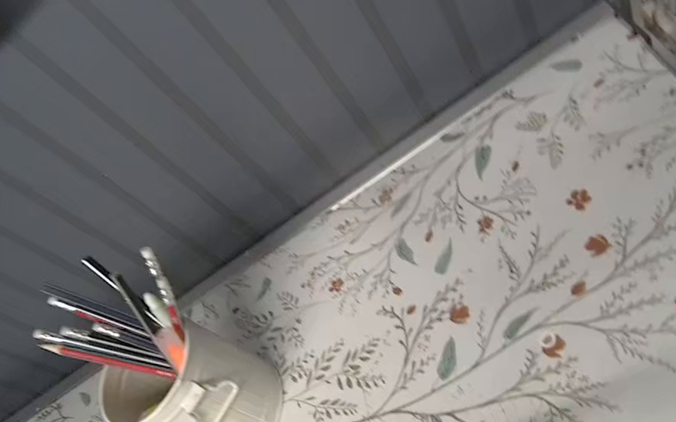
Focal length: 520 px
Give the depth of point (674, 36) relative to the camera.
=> Point (674, 36) sits about 41.9cm away.
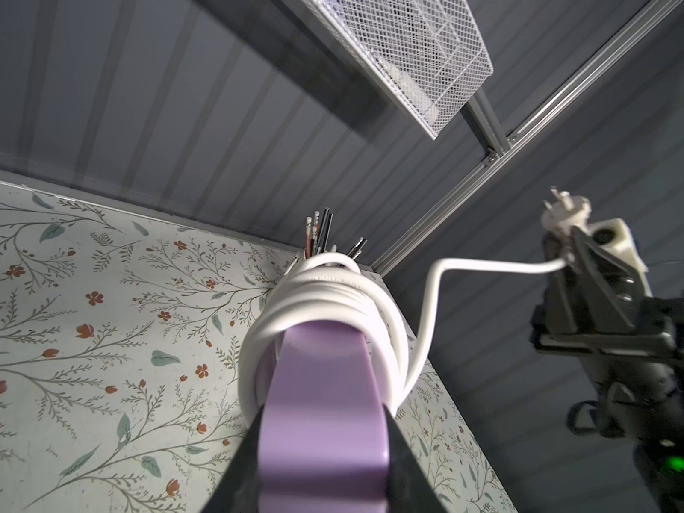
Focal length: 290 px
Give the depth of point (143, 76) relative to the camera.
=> Point (143, 76) sits about 33.7cm away.
